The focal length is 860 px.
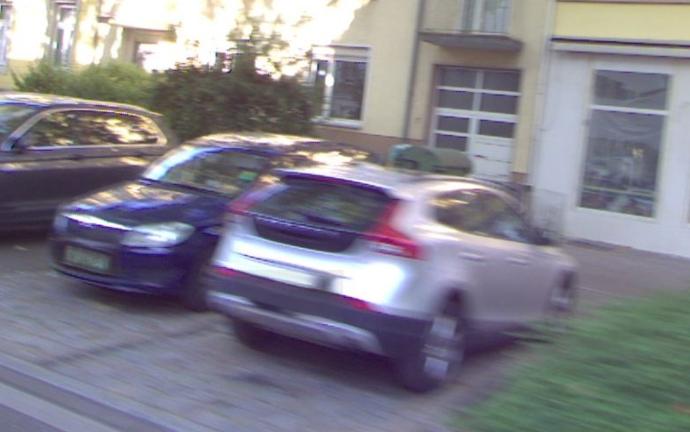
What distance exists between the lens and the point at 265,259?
19.7ft

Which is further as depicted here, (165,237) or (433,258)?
(165,237)

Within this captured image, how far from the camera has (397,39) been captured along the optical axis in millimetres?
19633

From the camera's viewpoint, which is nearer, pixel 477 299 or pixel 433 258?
pixel 433 258

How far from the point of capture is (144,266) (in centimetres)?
741

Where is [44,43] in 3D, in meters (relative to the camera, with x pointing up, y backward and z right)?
(5.10, -26.87, -9.09)

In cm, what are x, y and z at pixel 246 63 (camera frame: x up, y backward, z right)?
(292, -1720, -193)

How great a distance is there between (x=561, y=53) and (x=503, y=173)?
2768mm

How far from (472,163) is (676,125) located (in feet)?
14.8

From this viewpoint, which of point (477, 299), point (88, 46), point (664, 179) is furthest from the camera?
point (88, 46)

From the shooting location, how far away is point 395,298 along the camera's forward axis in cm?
562

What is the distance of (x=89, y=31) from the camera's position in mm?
25712

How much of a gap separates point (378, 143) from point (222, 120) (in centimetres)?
392

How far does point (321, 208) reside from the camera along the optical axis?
6113mm

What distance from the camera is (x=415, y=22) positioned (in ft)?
63.5

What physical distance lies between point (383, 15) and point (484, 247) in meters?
14.1

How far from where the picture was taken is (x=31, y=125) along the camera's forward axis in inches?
386

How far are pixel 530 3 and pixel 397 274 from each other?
13405 millimetres

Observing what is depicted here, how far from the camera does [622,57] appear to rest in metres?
16.6

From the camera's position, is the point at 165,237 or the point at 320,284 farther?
the point at 165,237

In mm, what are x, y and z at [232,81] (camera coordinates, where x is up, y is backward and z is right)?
(2503, -16673, -2127)

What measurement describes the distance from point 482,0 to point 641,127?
4.52 meters

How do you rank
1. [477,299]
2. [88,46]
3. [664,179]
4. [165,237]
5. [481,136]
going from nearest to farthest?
[477,299], [165,237], [664,179], [481,136], [88,46]
